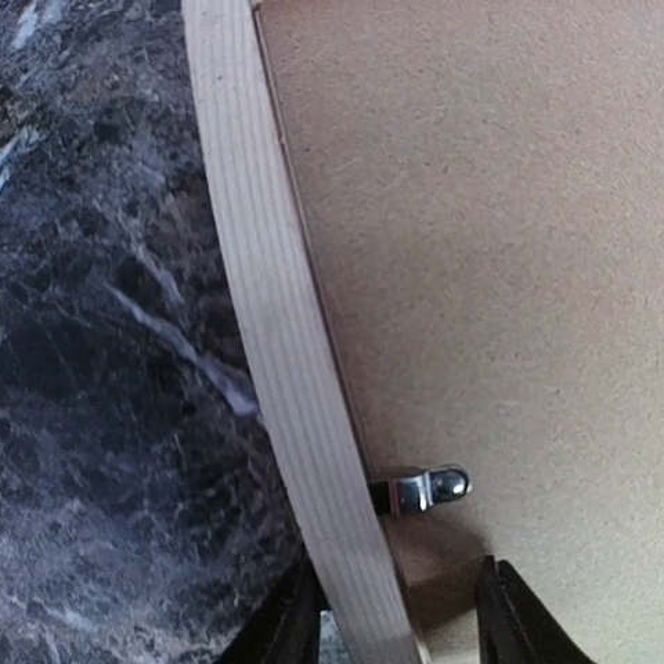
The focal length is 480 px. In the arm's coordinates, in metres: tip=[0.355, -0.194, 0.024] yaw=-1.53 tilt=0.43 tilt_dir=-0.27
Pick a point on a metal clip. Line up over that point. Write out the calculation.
Metal clip: at (414, 494)
Spot straight below the gripper: (396, 577)
Error right in the picture: about 0.006 m
Error up in the picture: about 0.017 m
Picture right, in the arm's axes = (cos(yaw), sin(yaw)) = (cos(-1.53), sin(-1.53)) = (0.041, -0.999)
Picture up, in the arm's axes = (-sin(yaw), cos(yaw)) = (0.999, 0.041)
Move = error right * picture right + error up * picture up = 0.006 * (0.041, -0.999) + 0.017 * (0.999, 0.041) = (0.017, -0.005) m
Goal = tip + move = (0.355, -0.194) + (0.017, -0.005) = (0.372, -0.199) m
Distance to move = sqrt(0.017^2 + (-0.005)^2) = 0.018 m
Lined up to begin with (within 0.02 m)? 0.018 < 0.02, so yes
